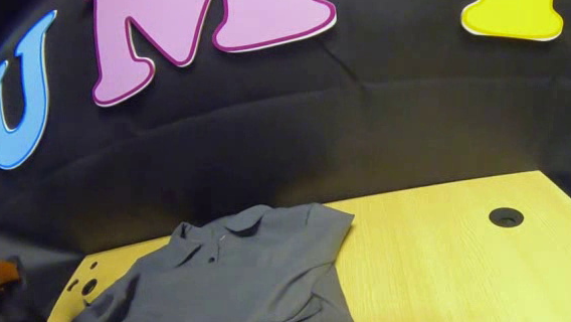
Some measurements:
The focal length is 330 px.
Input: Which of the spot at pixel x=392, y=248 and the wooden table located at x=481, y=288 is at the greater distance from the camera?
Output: the spot at pixel x=392, y=248
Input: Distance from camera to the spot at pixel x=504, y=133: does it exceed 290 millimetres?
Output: yes
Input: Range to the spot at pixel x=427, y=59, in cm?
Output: 39 centimetres
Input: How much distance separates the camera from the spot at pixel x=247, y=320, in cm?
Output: 33 centimetres
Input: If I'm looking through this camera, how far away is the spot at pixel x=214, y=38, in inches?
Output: 15 inches
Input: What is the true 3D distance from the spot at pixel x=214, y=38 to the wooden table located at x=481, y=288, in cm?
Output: 47 centimetres
